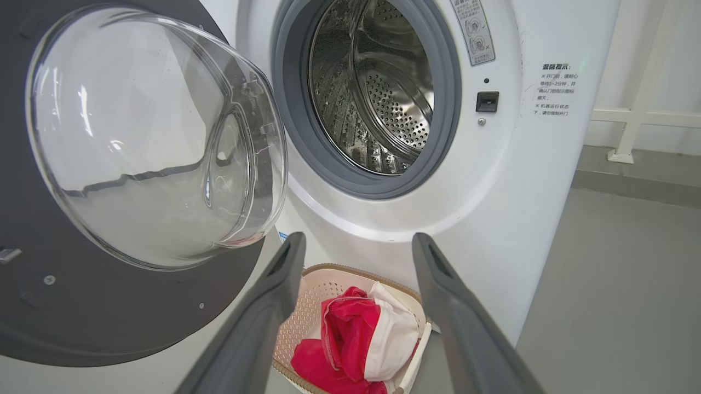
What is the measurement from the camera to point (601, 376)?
463mm

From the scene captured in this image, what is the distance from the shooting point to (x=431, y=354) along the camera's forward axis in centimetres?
54.3

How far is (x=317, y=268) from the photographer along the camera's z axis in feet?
2.030

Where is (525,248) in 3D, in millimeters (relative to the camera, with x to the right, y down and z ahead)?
(233, 40, 351)

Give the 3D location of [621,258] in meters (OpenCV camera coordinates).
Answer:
(0.727, 0.106, 0.685)

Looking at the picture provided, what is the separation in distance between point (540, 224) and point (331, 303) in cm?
32.4

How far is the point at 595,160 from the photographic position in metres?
0.967

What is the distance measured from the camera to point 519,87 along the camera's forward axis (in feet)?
0.915

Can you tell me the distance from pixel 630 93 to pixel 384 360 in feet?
3.935

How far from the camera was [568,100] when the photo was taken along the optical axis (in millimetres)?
251

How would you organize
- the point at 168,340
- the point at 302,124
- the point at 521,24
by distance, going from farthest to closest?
the point at 302,124 → the point at 168,340 → the point at 521,24

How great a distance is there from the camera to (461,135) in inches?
13.73

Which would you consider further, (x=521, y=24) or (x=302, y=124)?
(x=302, y=124)

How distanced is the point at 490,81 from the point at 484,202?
14.6cm

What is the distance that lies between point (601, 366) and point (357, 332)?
46.3 cm

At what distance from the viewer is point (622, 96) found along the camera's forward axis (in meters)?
0.887

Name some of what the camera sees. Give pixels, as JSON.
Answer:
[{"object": "basket", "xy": [314, 296]}]

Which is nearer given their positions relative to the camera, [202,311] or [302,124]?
[202,311]
